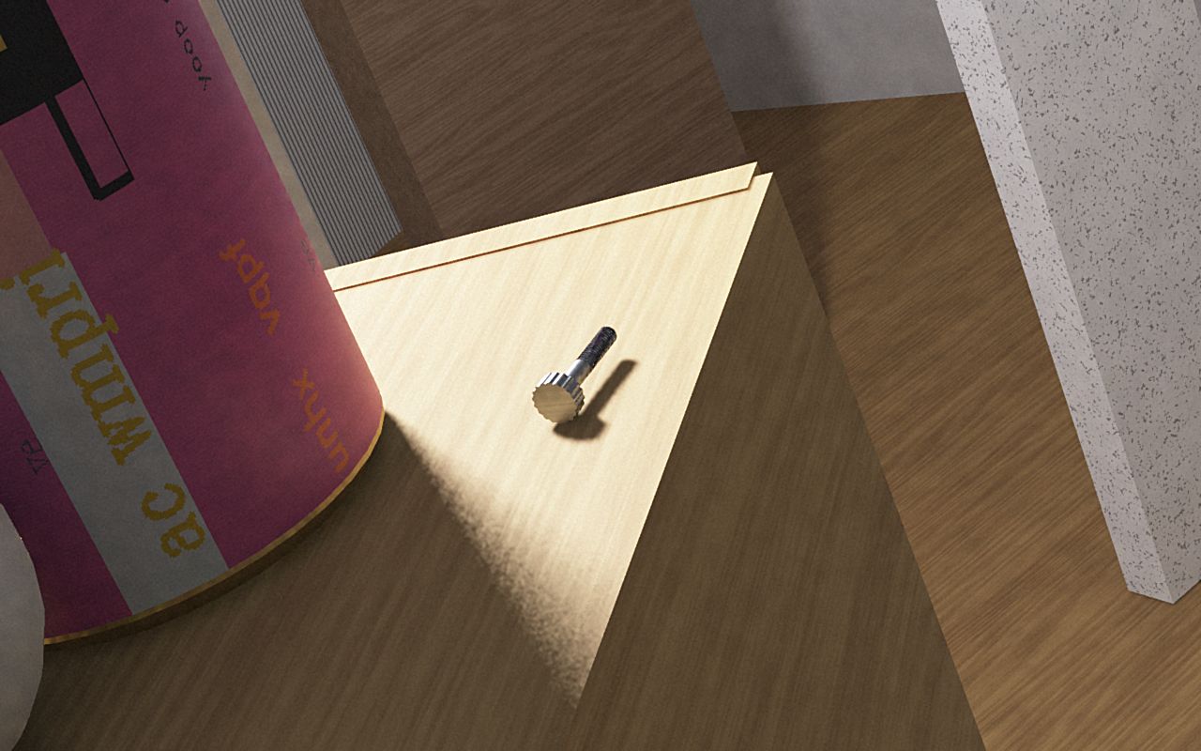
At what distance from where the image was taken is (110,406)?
1.074ft

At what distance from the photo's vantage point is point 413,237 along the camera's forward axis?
3064 mm

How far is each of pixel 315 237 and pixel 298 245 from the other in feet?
1.614

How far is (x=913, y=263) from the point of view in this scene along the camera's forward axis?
3623mm

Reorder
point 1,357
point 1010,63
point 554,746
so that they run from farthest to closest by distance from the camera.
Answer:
1. point 1010,63
2. point 1,357
3. point 554,746

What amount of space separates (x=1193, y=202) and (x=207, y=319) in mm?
2341

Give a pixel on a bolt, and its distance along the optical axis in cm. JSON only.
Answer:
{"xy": [566, 388], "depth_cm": 35.0}

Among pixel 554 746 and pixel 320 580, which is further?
pixel 320 580

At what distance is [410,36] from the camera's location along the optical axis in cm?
292.4

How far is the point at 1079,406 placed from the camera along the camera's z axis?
258.1 centimetres

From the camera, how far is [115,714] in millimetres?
327

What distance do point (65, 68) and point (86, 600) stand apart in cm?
7.4

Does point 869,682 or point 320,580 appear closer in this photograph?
point 320,580

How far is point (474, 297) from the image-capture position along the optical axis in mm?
408

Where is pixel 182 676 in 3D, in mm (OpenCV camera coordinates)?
(-56, 41, 329)

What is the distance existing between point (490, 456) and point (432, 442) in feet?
0.048

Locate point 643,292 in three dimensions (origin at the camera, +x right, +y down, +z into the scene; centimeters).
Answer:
(0.7, -1.3, 38.4)

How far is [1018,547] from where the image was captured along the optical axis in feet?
9.382
